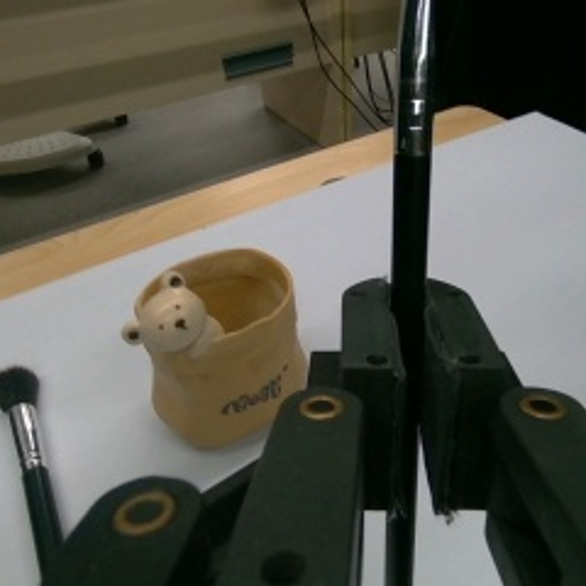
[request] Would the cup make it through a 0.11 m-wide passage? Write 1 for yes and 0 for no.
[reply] 1
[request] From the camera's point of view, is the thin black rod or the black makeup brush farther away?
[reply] the black makeup brush
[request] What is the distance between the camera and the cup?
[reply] around 0.239 m
